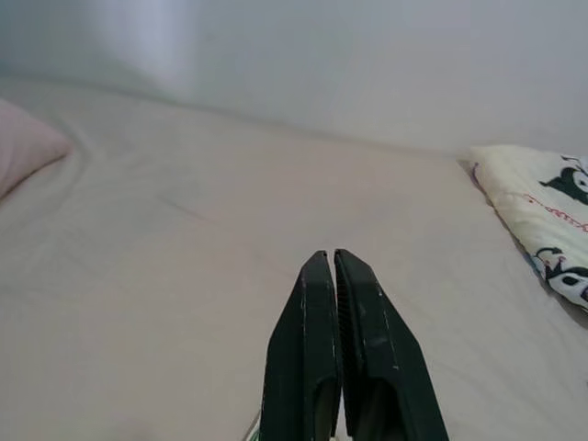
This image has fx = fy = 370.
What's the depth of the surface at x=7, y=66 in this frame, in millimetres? 922 millimetres
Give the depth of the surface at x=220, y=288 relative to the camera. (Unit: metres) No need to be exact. 0.56 metres
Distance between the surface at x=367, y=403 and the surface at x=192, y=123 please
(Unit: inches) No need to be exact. 37 inches
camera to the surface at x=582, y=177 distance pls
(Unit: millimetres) 929 millimetres
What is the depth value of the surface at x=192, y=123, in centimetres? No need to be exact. 92 centimetres
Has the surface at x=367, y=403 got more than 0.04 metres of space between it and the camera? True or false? true
